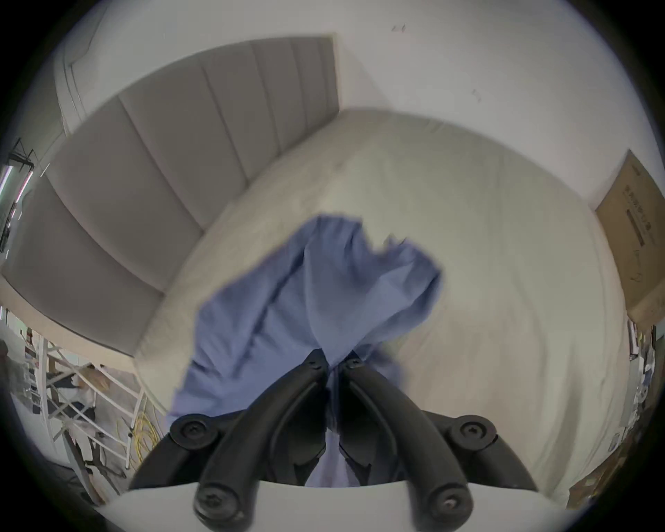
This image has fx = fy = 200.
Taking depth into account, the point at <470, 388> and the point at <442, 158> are 0.575 metres apart.
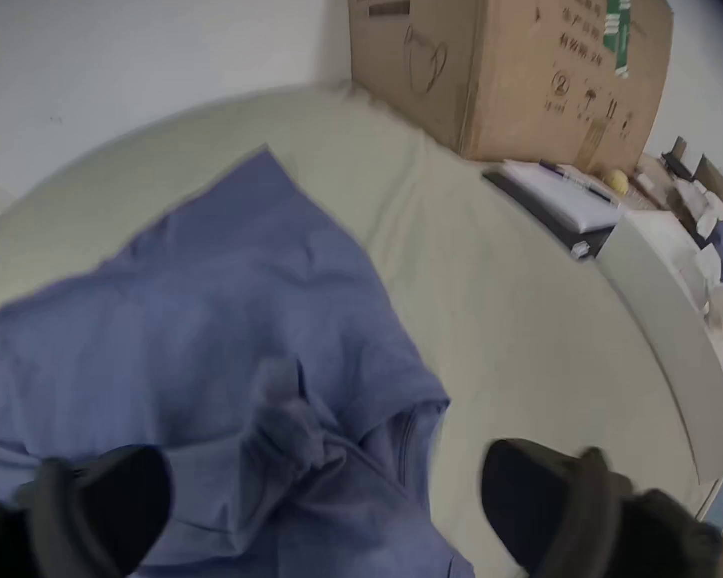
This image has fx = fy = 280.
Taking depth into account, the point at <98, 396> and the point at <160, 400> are 0.052 metres apart.
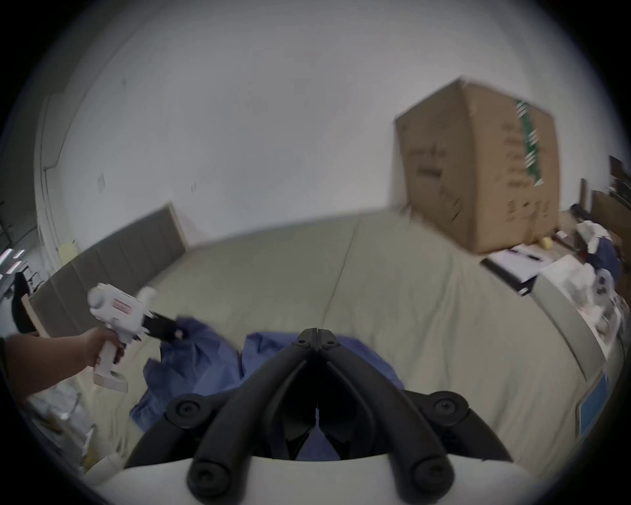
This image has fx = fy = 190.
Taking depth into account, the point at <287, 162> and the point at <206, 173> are 0.529 metres apart.
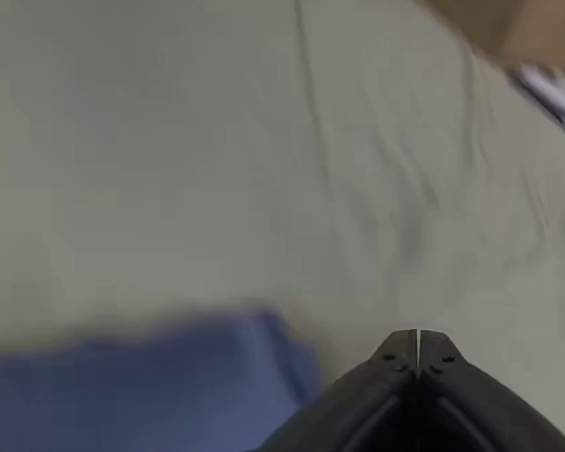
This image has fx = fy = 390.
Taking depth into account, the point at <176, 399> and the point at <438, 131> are 0.382 metres apart.
